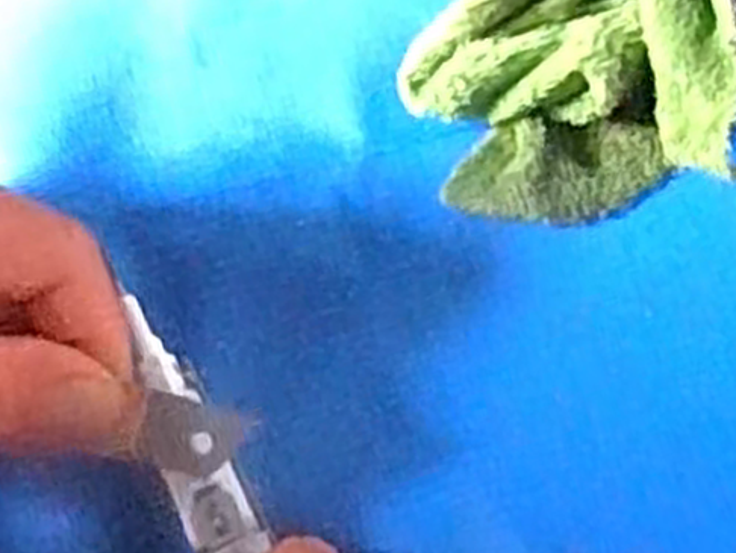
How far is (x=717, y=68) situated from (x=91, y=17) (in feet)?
0.60

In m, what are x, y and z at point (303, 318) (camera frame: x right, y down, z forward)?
(-0.017, 0.011, 0.326)

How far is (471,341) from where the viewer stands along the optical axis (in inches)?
12.44

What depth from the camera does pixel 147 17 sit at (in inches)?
14.33

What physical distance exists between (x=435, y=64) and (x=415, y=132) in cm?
2.2

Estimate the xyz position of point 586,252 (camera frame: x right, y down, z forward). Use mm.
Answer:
(59, -7, 323)

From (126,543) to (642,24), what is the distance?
0.879 feet

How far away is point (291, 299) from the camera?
0.33 m

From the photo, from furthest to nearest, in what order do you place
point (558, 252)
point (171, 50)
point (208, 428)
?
point (171, 50), point (558, 252), point (208, 428)

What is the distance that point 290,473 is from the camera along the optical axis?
0.30 metres

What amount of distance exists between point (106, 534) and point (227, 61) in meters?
0.19

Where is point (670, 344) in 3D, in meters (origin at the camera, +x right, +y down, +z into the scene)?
(0.080, 0.018, 0.314)

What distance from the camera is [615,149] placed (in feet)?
1.08

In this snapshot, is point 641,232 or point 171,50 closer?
point 641,232

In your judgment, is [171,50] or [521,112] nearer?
[521,112]

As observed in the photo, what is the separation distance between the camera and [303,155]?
34.2cm

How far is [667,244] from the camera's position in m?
0.32

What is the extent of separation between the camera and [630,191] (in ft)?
1.07

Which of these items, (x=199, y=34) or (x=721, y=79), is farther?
(x=199, y=34)

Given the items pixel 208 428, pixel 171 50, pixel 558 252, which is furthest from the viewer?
pixel 171 50

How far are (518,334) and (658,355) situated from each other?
0.123 feet

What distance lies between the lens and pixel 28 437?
11.07 inches

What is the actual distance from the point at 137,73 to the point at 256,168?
0.153 feet
